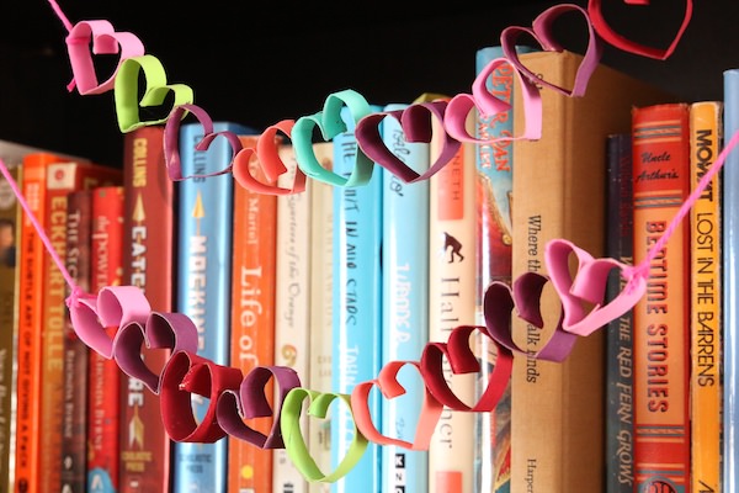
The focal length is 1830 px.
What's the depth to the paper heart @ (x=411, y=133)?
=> ~33.8 inches
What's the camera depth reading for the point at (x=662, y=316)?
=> ~37.2 inches
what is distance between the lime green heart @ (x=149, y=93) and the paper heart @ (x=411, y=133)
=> ~5.5 inches
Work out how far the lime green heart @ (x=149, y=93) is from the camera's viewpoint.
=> ~35.7 inches
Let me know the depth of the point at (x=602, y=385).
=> ~38.4 inches
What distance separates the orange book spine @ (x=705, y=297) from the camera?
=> ~36.5 inches
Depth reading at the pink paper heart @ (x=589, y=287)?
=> ~31.0 inches
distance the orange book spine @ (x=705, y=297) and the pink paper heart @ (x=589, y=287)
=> ~6.2 inches
